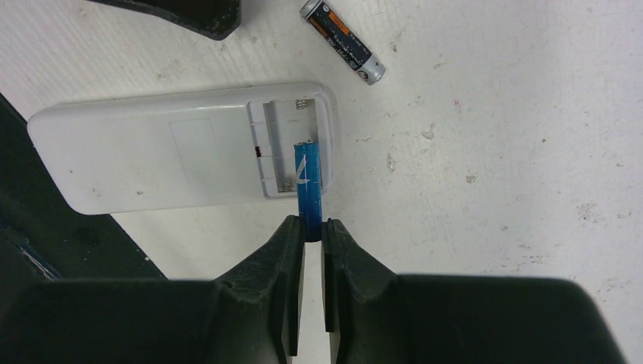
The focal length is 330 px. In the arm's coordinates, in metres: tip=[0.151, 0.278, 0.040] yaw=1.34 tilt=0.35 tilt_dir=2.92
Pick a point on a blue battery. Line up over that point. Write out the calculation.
Blue battery: pixel (306, 149)
Going straight down, the gripper lands at: (312, 221)
Offset right in the picture: about -0.002 m
Offset up in the picture: about 0.035 m
Picture right, in the arm's axes = (cos(yaw), sin(yaw)) = (cos(1.34), sin(1.34)) = (0.229, 0.973)
Picture up, in the arm's axes = (-sin(yaw), cos(yaw)) = (-0.973, 0.229)
Move = offset right * picture right + offset up * picture up = -0.002 * (0.229, 0.973) + 0.035 * (-0.973, 0.229) = (-0.035, 0.006) m
Target = tip + move = (0.151, 0.278) + (-0.035, 0.006) = (0.116, 0.284) m
Distance to move = sqrt((-0.035)^2 + 0.006^2) = 0.036 m
Lined up to begin with (within 0.02 m)? 0.036 >= 0.02, so no
